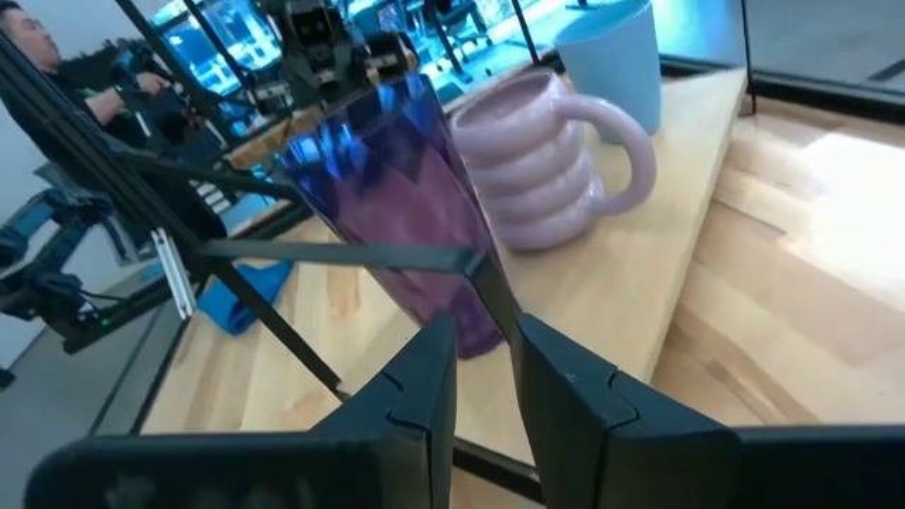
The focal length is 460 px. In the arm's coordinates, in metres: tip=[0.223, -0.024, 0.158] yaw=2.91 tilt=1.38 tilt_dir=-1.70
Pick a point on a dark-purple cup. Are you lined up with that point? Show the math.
Dark-purple cup: at (375, 168)
Where the gripper would land, going straight down: below the image
Error right in the image ≈ -0.043 m
Error up in the image ≈ 0.112 m
Image right, in the arm's axes = (cos(yaw), sin(yaw)) = (cos(2.91), sin(2.91)) = (-0.973, 0.230)
Image up, in the arm's axes = (-sin(yaw), cos(yaw)) = (-0.230, -0.973)
Move = error right * image right + error up * image up = -0.043 * (-0.973, 0.230) + 0.112 * (-0.230, -0.973) = (0.016, -0.119) m
New position = tip + move = (0.223, -0.024) + (0.016, -0.119) = (0.239, -0.143) m
Length of the move = sqrt(0.016^2 + (-0.119)^2) = 0.120 m
Lined up (within 0.02 m)? 0.120 >= 0.02, so no
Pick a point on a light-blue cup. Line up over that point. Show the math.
Light-blue cup: at (604, 43)
Where the gripper would land, going straight down: below the image
Error right in the image ≈ 0.101 m
Error up in the image ≈ 0.293 m
Image right, in the arm's axes = (cos(yaw), sin(yaw)) = (cos(2.91), sin(2.91)) = (-0.973, 0.230)
Image up, in the arm's axes = (-sin(yaw), cos(yaw)) = (-0.230, -0.973)
Move = error right * image right + error up * image up = 0.101 * (-0.973, 0.230) + 0.293 * (-0.230, -0.973) = (-0.166, -0.262) m
New position = tip + move = (0.223, -0.024) + (-0.166, -0.262) = (0.057, -0.286) m
Length of the move = sqrt((-0.166)^2 + (-0.262)^2) = 0.310 m
Lined up already (within 0.02 m)? 0.310 >= 0.02, so no
